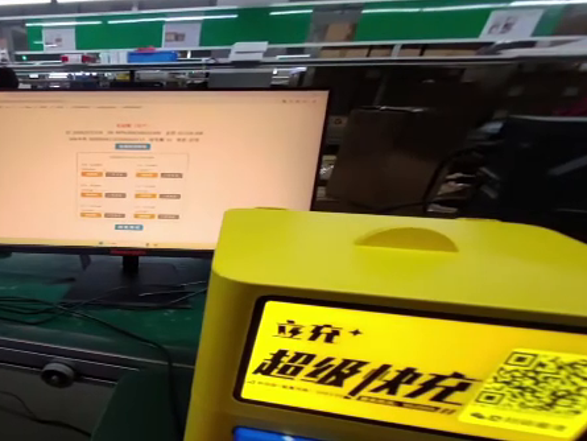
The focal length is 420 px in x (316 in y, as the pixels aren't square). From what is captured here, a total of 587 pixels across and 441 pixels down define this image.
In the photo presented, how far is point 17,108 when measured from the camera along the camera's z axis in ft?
1.799

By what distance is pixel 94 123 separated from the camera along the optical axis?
0.587 m

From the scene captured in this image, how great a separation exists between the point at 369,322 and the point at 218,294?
79mm

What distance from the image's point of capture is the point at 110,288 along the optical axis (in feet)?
2.087

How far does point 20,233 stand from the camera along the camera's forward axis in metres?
0.563

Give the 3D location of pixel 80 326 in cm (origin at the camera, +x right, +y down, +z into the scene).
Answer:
(-27.5, 19.1, 51.2)

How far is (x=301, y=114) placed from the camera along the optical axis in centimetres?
67.3

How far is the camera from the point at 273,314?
0.243 metres

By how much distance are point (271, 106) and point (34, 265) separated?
52.9 cm

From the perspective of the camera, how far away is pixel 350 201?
7.852 ft

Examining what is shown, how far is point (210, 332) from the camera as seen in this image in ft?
0.849

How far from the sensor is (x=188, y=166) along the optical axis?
25.01 inches

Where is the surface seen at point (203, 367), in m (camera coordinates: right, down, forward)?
(-0.053, 0.130, 0.270)

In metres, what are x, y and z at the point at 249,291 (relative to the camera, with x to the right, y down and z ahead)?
(-0.021, 0.050, 0.235)
